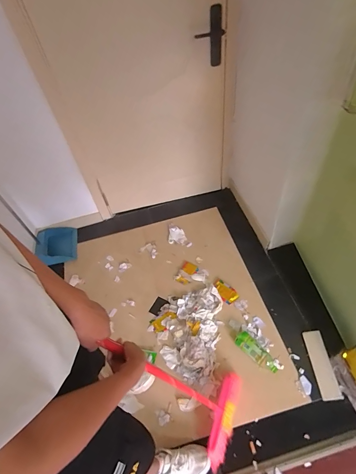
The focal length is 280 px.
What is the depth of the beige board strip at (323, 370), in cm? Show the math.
Edge pixels: (309, 331), (334, 400)
Actual size ~ 30.7 cm
Size in pixels = sqrt((334 - 309)**2 + (400 - 331)**2) = 73 px
Distance = focal length * actual size / size in pixels = 280 * 30.7 / 73 = 117.8 cm
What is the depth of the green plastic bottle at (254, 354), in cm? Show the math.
Edge pixels: (236, 334), (276, 371)
Actual size ~ 23.7 cm
Size in pixels = sqrt((276 - 236)**2 + (371 - 334)**2) = 54 px
Distance = focal length * actual size / size in pixels = 280 * 23.7 / 54 = 122.9 cm
